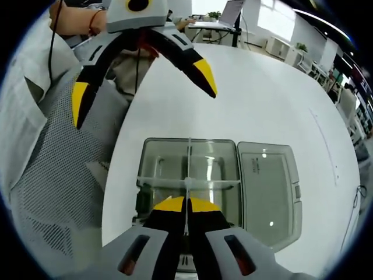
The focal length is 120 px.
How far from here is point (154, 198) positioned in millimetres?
148

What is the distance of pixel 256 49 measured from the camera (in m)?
2.666

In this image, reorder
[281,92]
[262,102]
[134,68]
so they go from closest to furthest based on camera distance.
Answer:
[262,102] < [281,92] < [134,68]

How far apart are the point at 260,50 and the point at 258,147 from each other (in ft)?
15.349

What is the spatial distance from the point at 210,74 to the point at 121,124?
20.2 centimetres

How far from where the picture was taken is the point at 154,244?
0.141 feet

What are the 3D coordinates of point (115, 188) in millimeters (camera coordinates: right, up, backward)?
(-113, -71, -160)

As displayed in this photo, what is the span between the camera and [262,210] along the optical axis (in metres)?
0.121

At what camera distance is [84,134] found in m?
0.158

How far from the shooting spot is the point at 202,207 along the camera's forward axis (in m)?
0.089

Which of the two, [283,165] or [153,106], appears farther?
[153,106]

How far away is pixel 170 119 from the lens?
0.734 ft

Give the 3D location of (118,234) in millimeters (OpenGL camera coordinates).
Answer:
(-102, -137, -124)

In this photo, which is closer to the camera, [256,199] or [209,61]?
[256,199]

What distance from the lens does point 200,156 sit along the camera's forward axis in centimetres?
18.2

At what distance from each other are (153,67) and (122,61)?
0.567 meters

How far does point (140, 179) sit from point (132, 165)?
71 mm

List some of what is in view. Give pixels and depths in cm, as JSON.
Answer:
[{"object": "open box", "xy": [175, 140], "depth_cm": 15.0}]
